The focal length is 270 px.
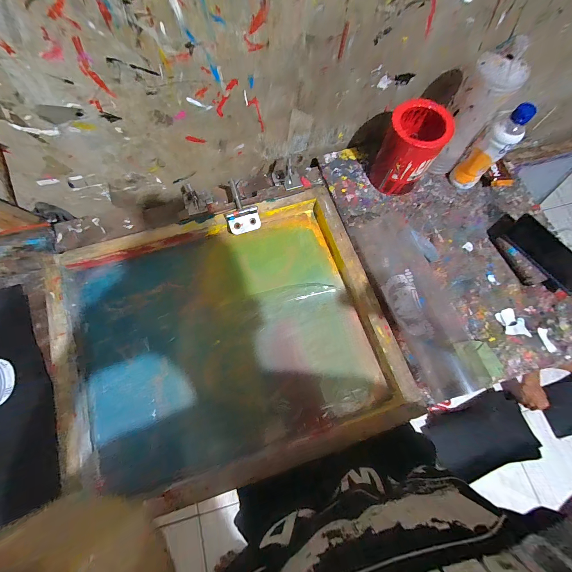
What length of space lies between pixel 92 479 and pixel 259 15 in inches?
27.85

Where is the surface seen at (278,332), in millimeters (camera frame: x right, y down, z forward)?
(-15, 87, 492)

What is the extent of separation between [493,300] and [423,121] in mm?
376

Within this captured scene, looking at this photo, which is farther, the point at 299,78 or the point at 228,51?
the point at 299,78

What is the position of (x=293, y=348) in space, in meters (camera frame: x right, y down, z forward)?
(0.013, 0.114, 0.485)

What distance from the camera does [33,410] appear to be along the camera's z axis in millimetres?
461

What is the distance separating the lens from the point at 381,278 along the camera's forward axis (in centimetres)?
51.8

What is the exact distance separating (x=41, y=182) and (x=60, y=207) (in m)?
0.079

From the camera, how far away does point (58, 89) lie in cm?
37.6

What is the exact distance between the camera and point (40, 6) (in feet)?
0.981

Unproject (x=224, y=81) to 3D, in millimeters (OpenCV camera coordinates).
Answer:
(-98, -325, 423)

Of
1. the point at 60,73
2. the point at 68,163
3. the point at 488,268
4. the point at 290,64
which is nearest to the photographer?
the point at 60,73

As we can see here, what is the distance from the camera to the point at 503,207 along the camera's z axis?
59.3cm

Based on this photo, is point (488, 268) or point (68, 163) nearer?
point (68, 163)

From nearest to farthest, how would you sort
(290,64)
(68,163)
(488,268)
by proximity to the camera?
(290,64) → (68,163) → (488,268)

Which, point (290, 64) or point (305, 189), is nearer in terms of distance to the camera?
point (290, 64)

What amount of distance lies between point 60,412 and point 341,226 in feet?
1.871

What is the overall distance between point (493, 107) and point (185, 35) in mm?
505

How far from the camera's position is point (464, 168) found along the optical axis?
0.560 m

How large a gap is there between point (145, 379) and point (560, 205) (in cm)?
210.2

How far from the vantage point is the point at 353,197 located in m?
0.584

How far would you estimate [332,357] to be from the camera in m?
0.480

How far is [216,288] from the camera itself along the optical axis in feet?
1.661
